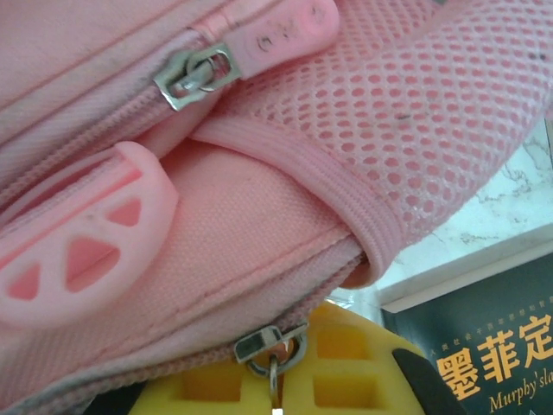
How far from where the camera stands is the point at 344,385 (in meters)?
0.06

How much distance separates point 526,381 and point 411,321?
0.09 metres

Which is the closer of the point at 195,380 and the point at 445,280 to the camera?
the point at 195,380

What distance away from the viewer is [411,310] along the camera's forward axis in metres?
0.18

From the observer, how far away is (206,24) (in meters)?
0.05

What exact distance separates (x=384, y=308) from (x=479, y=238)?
81mm

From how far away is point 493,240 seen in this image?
0.21 metres

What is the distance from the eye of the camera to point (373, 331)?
0.07 meters

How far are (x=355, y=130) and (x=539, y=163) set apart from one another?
239 millimetres

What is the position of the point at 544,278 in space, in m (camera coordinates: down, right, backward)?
(0.044, 0.166, -0.205)

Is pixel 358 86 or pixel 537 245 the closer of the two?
pixel 358 86

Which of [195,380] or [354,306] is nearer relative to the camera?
[195,380]

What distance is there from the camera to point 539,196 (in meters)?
0.23

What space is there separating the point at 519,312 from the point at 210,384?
0.21 m

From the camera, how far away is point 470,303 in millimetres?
194

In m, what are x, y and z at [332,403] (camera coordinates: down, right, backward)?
(0.036, 0.011, -0.062)

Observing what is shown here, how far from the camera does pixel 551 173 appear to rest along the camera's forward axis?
0.23 m

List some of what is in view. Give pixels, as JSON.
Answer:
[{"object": "metal zipper slider", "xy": [270, 345]}]
